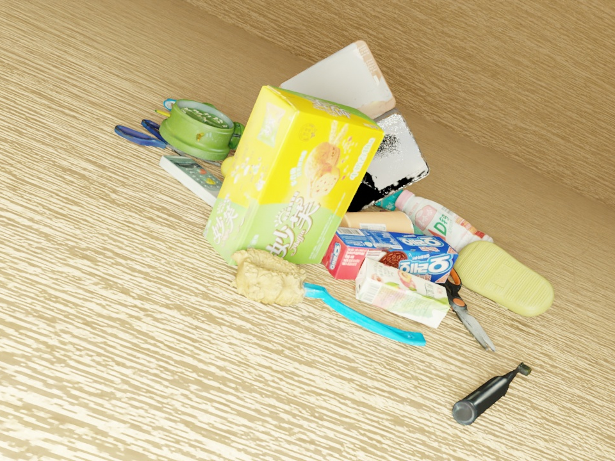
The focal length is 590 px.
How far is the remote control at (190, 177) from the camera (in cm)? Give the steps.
Edge pixels: (162, 156), (216, 198)
True span across the line of sight ≈ 10.0 cm
Span in pixels = √((216 − 162)² + (198 − 156)²) = 68 px
Distance from the camera = focal length × true span ÷ span in pixels = 590 × 10.0 ÷ 68 = 86.8 cm
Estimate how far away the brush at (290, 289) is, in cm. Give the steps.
Edge pixels: (235, 274), (424, 337)
True span across the line of sight ≈ 23.2 cm
Span in pixels = √((424 − 235)² + (337 − 274)²) = 199 px
Distance from the camera = focal length × true span ÷ span in pixels = 590 × 23.2 ÷ 199 = 68.8 cm
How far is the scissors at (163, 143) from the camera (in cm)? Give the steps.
Edge pixels: (115, 133), (220, 161)
True span across the line of sight ≈ 17.4 cm
Span in pixels = √((220 − 115)² + (161 − 133)²) = 109 px
Distance from the camera = focal length × true span ÷ span in pixels = 590 × 17.4 ÷ 109 = 94.2 cm
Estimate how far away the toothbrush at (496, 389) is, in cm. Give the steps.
Edge pixels: (455, 420), (523, 362)
True span across the line of sight ≈ 10.5 cm
Span in pixels = √((523 − 455)² + (420 − 362)²) = 89 px
Distance from the camera = focal length × true span ÷ span in pixels = 590 × 10.5 ÷ 89 = 69.6 cm
